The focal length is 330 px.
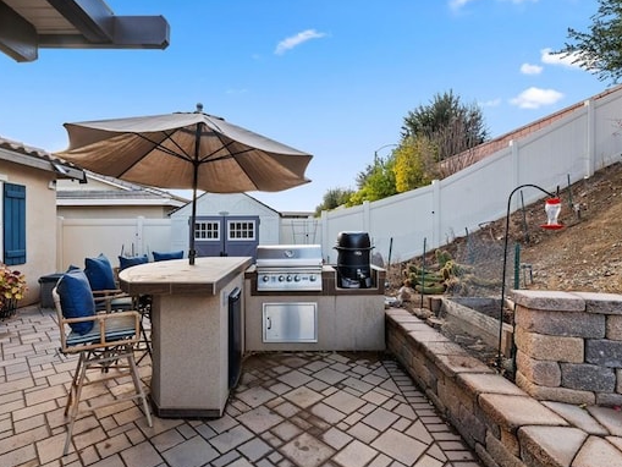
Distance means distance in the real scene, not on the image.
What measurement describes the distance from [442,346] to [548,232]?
5869 mm

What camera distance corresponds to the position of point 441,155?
40.6ft

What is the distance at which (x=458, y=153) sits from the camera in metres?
12.1

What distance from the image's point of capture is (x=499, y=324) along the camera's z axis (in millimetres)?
3024

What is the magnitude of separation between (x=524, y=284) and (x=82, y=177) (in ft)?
27.8

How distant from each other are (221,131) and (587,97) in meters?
12.1

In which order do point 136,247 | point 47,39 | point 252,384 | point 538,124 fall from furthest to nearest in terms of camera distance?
point 538,124, point 136,247, point 252,384, point 47,39

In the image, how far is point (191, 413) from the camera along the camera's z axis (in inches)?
93.4

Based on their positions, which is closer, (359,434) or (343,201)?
(359,434)

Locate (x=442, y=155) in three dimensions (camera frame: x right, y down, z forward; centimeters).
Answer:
(463, -277, 1237)

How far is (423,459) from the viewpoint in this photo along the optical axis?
83.1 inches

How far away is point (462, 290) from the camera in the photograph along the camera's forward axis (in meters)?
4.60

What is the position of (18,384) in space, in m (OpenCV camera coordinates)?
(-2.68, 1.38, 2.76)

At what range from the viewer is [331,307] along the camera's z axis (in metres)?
3.78

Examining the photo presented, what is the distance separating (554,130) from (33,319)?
11.9 metres

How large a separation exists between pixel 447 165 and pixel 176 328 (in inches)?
422

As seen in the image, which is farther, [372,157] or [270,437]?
[372,157]

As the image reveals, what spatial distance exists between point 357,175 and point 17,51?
14475 millimetres

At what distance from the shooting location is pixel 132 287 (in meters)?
2.16

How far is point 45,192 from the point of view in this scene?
6228 mm

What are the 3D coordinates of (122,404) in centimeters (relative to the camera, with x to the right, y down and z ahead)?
(-153, 138, 252)

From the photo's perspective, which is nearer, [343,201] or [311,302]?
[311,302]

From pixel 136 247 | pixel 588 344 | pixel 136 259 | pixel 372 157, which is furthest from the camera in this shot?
pixel 372 157
